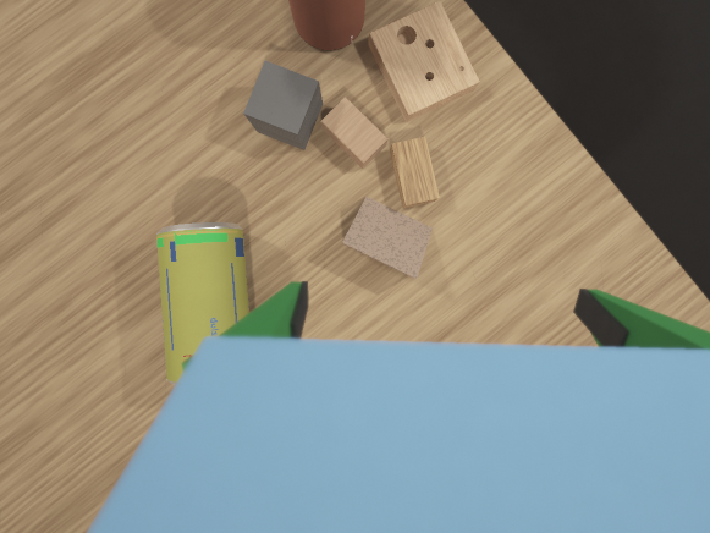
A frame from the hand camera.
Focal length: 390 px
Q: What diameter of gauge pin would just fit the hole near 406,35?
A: about 0.7 inches
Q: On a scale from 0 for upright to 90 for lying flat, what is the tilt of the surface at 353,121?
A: about 90°
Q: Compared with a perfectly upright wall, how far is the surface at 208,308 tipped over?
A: about 68°
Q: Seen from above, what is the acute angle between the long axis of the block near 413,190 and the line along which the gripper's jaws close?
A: about 76°
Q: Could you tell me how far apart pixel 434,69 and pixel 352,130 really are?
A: about 3.6 inches
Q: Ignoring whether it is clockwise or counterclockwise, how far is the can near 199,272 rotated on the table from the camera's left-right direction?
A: about 85°
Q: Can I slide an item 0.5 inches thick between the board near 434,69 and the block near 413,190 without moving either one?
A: yes
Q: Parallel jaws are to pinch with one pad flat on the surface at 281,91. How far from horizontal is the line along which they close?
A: about 90°
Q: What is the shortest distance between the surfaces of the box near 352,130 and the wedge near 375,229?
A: about 1.0 inches
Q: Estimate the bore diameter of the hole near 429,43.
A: about 0.3 inches
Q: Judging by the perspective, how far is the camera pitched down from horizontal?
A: about 88°
